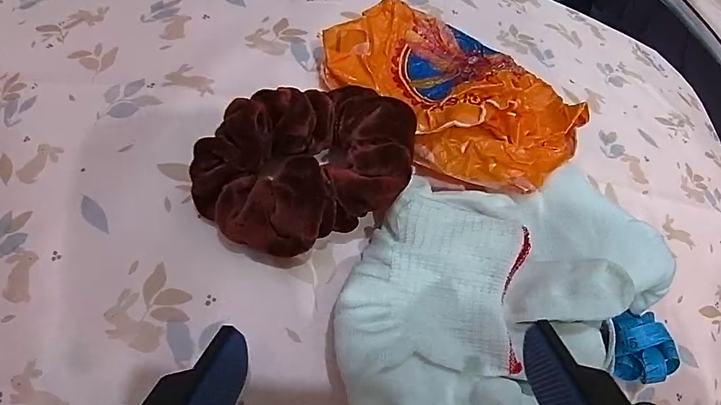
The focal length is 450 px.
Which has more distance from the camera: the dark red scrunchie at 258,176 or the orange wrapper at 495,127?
The orange wrapper is the more distant one.
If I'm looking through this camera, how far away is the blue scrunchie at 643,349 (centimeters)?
Looks like 16.0 cm.
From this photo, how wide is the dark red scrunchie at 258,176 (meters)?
0.083 m or so.
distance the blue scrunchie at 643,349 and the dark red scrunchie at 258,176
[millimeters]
Best guess: 173 mm.
